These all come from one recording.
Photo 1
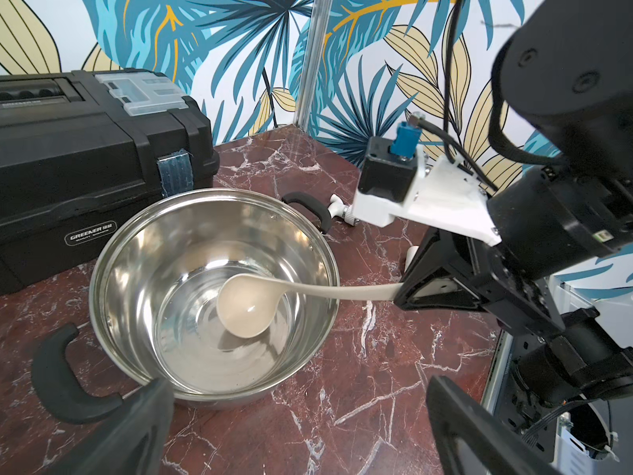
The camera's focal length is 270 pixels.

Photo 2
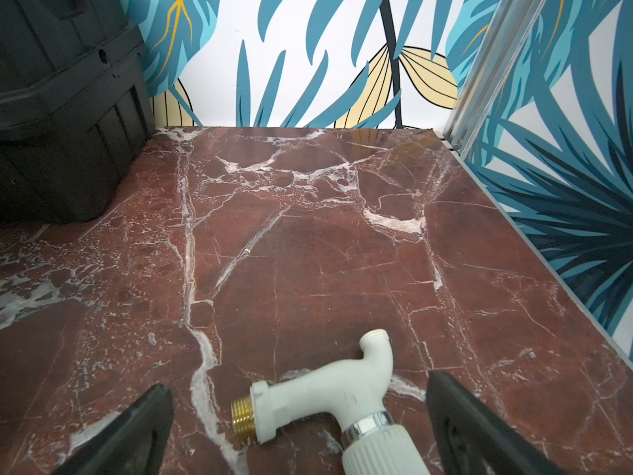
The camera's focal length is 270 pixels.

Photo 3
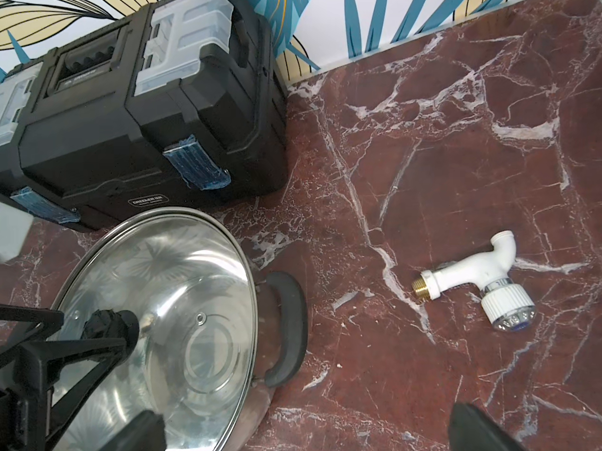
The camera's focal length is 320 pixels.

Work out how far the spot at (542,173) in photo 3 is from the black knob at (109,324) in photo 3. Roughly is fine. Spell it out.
forty-five centimetres
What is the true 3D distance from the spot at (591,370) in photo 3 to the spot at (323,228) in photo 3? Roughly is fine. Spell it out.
twenty-nine centimetres
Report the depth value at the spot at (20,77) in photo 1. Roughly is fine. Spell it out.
thirty-three centimetres
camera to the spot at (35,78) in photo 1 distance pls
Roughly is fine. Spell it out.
thirty-three centimetres
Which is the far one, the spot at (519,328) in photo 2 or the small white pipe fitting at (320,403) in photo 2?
the spot at (519,328) in photo 2
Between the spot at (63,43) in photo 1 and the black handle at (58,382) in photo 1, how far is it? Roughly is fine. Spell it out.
forty-seven centimetres
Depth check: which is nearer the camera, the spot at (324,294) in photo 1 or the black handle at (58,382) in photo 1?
the black handle at (58,382) in photo 1
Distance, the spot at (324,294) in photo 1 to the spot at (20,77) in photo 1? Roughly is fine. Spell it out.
forty-eight centimetres
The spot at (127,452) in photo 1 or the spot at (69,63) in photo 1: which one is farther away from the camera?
the spot at (69,63) in photo 1
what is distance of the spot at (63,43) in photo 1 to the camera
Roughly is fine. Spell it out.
thirty-eight centimetres
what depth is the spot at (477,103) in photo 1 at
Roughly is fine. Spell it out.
fifty-nine centimetres
